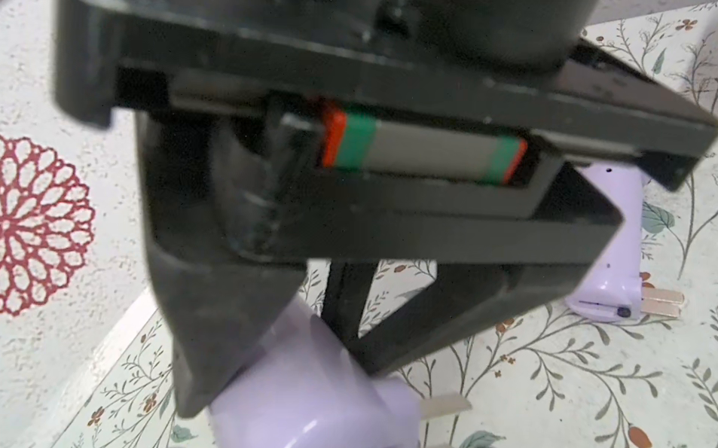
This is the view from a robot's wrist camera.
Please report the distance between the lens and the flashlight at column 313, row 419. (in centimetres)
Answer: Roughly 9.4 centimetres.
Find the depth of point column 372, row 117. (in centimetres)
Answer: 6.0 centimetres.
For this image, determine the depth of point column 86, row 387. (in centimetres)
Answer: Maybe 53.6 centimetres.
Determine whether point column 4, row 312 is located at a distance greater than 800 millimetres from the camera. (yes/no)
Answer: No.
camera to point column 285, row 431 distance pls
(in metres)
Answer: It's about 0.093 metres away.
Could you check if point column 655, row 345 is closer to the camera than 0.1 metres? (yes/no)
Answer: No.
